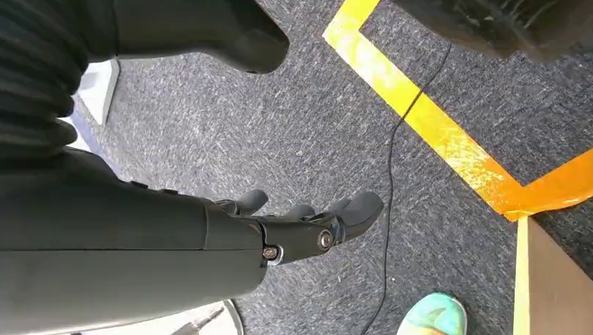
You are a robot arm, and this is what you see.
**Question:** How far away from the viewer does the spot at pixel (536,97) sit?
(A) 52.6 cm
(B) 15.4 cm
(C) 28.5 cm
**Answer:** (A)

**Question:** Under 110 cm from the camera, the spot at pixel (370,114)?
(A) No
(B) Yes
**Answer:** (B)

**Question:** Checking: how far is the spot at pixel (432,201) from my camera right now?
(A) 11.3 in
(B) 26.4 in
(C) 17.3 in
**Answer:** (B)

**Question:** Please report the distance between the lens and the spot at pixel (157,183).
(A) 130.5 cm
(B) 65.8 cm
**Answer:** (A)

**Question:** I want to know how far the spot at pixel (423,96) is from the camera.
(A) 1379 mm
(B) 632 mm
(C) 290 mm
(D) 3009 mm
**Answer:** (B)

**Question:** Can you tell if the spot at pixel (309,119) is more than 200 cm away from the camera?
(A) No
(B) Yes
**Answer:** (A)

